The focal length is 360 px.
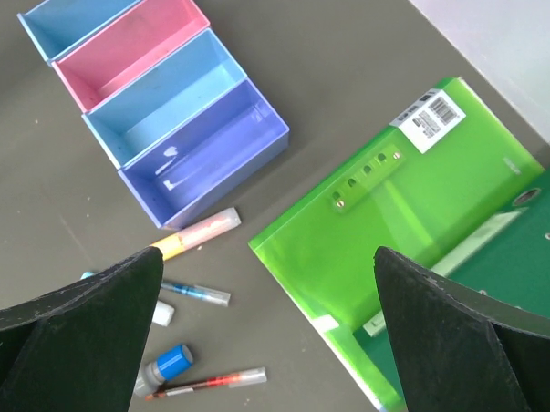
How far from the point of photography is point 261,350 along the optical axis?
0.405 meters

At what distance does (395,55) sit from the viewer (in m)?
0.443

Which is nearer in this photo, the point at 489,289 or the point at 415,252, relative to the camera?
the point at 489,289

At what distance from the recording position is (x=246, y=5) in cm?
46.7

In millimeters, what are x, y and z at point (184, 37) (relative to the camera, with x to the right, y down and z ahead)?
(-117, -218, 463)

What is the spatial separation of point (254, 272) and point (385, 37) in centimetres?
33.2

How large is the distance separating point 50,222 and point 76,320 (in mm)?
428

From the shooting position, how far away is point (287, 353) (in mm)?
402

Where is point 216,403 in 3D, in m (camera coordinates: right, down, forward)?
(-0.066, 0.223, 0.399)

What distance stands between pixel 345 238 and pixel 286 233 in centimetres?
6.7

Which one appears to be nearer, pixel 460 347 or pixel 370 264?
pixel 460 347

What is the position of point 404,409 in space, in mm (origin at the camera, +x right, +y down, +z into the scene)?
(142, 224, 386)

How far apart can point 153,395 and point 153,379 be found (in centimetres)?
3.1

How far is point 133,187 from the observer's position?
0.361 meters

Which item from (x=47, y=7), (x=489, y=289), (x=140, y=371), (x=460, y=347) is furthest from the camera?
(x=47, y=7)

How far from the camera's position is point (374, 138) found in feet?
1.408

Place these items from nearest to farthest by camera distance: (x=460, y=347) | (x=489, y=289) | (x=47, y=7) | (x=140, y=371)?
(x=460, y=347)
(x=489, y=289)
(x=140, y=371)
(x=47, y=7)

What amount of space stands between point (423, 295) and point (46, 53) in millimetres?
454

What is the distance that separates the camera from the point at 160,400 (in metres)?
0.404

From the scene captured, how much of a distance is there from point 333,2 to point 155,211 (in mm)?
346

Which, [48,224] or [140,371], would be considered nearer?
[140,371]

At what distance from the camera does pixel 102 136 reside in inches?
14.96

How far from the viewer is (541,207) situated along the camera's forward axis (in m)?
0.328
